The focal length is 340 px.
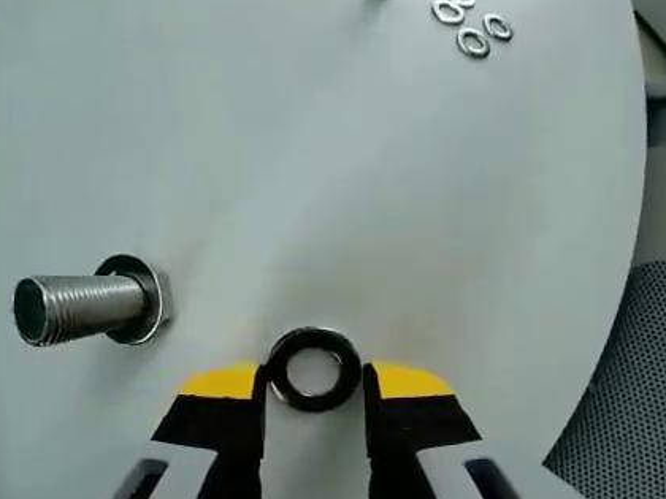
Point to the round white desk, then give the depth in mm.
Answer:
[254,118], 131 mm

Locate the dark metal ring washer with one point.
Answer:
(313, 368)

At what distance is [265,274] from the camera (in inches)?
5.00

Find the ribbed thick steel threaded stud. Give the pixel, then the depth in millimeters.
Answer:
[81, 304], 72 millimeters

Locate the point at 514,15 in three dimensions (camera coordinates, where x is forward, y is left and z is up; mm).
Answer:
(143, -113, 136)

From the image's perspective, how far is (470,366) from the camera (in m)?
0.128

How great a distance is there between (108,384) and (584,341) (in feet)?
0.753

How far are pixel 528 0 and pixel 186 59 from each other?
0.214m

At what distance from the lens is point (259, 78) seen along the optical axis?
13.2 centimetres

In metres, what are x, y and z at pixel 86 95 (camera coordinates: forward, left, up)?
(0.128, 0.130, 0.078)

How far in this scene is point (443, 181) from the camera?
0.436ft

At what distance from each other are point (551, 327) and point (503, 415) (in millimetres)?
46

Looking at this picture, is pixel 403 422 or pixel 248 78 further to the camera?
pixel 248 78

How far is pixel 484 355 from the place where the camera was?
0.129 metres

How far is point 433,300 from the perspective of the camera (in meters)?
0.129

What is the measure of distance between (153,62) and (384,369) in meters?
0.170

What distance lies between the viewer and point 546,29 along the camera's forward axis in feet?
0.474

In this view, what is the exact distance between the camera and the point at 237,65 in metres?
0.132
